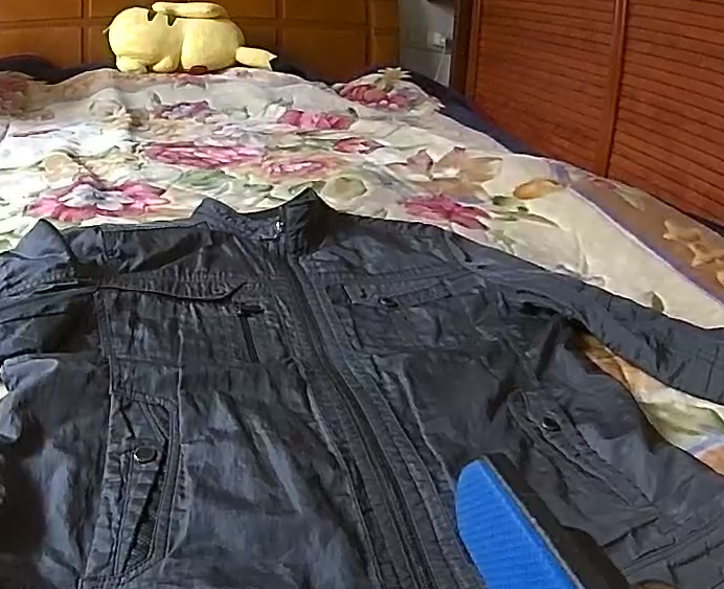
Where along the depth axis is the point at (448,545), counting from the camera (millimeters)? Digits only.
347
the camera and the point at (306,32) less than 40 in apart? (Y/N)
N
